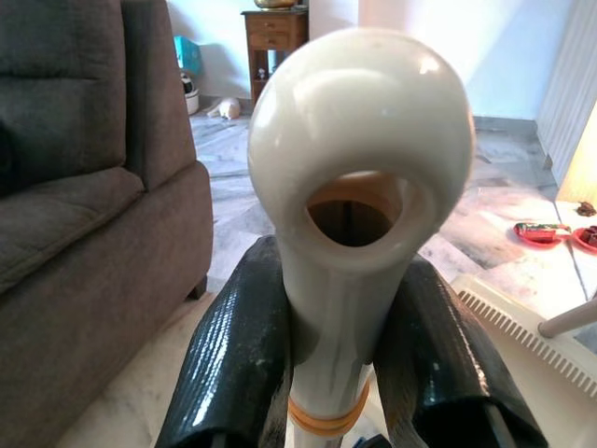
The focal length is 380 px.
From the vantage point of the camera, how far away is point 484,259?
1.392 metres

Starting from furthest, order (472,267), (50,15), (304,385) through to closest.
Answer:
(472,267)
(50,15)
(304,385)

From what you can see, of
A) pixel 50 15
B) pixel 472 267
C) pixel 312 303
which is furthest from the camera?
pixel 472 267

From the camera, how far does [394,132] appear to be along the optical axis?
7.2 cm

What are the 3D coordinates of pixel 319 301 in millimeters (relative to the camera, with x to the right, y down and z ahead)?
(3, 13, 65)

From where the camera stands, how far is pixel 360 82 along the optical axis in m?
0.071

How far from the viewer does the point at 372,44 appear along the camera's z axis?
2.92 inches

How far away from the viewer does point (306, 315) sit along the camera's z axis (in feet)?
0.226

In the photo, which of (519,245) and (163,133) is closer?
(163,133)

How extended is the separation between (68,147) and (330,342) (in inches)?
34.84

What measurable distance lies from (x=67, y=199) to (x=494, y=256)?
1367mm

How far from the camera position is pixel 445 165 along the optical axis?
7.8 centimetres

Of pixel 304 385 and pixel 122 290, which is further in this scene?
pixel 122 290

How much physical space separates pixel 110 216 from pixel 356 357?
2.712 feet

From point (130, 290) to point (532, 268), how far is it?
1.306 meters

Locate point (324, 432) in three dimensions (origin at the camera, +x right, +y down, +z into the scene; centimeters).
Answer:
(0.6, 5.6, 10.1)

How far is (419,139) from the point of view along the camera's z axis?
0.241 feet

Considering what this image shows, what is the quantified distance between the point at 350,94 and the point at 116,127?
86.2 centimetres

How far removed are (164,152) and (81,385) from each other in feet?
1.748

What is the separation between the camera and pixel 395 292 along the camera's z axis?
7.3 centimetres

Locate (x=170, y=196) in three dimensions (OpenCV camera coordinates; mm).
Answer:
(-317, -63, 929)

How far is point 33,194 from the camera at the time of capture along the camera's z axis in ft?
2.512

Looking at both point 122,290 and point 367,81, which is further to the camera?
point 122,290
